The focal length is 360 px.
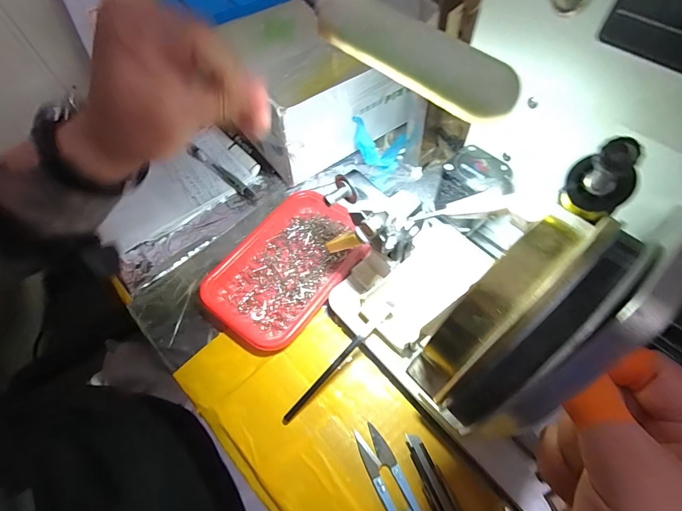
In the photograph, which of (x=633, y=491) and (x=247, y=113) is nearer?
(x=633, y=491)

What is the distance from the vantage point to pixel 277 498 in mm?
267

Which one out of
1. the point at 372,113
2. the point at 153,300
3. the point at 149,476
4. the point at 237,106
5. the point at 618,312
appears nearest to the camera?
the point at 618,312

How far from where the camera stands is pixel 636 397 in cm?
16.3

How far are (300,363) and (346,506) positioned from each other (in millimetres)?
110

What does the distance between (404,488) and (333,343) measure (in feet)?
0.397

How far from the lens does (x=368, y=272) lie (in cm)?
33.1

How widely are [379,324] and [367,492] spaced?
0.409 ft

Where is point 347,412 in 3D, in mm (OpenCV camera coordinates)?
(5, 128, 291)

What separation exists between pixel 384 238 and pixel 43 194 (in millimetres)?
248

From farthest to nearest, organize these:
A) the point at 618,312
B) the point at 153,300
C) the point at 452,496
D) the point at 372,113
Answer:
the point at 372,113 > the point at 153,300 > the point at 452,496 > the point at 618,312

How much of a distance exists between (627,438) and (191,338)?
1.043 feet

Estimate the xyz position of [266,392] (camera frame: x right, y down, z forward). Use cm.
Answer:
(-6.3, 11.6, 30.2)

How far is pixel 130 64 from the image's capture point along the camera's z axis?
19.1 cm

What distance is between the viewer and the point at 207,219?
41.2 centimetres

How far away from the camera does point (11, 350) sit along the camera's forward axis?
494 mm

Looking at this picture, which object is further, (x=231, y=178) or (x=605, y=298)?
(x=231, y=178)

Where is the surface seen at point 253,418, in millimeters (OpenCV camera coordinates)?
(-72, 134, 292)

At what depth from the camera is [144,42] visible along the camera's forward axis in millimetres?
185

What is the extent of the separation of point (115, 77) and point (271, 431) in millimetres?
265

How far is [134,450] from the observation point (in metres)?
0.305

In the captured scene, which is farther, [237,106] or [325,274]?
[325,274]

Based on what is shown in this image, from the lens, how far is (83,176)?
0.833 feet
